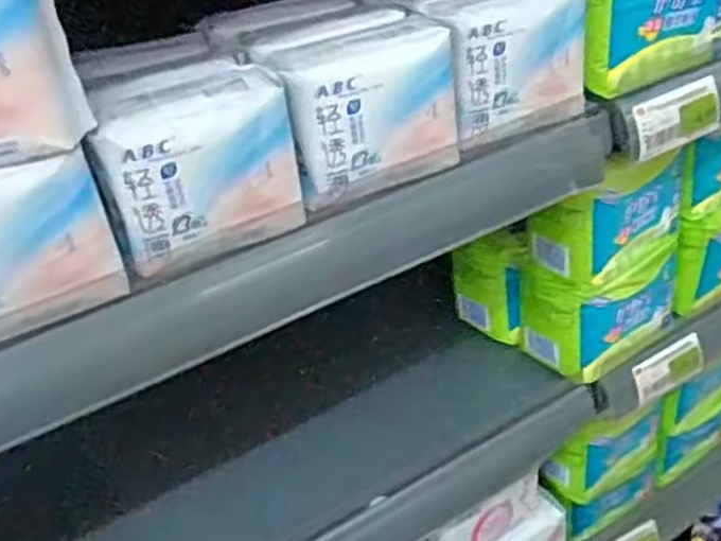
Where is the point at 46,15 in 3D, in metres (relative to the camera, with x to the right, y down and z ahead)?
(-0.132, -0.107, 0.329)

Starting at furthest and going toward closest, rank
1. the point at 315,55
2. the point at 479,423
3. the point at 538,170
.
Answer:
the point at 479,423, the point at 538,170, the point at 315,55

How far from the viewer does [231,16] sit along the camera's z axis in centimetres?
50.3

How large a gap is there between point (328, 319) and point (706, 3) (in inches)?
15.20

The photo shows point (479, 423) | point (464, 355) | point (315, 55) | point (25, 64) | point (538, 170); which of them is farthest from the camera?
point (464, 355)

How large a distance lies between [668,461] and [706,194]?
326mm

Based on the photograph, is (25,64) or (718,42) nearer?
(25,64)

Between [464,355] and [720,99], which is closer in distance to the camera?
[720,99]

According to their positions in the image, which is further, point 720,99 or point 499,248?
point 499,248

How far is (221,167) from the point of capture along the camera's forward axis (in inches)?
15.43

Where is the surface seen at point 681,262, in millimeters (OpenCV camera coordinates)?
(278, -7, 671)

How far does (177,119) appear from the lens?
37.9 cm

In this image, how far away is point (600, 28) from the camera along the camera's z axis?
50.4 centimetres

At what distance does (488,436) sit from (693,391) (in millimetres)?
285

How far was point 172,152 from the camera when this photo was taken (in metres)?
0.378

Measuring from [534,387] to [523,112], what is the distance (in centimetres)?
27.0

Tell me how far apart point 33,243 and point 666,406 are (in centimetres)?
63.9

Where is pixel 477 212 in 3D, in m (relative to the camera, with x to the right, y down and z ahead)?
(0.075, -0.037, 0.496)

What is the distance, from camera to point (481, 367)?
27.50 inches

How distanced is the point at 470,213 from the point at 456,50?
0.333 feet

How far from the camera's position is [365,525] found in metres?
0.582

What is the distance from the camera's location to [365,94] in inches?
16.67

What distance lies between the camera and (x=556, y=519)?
747 millimetres
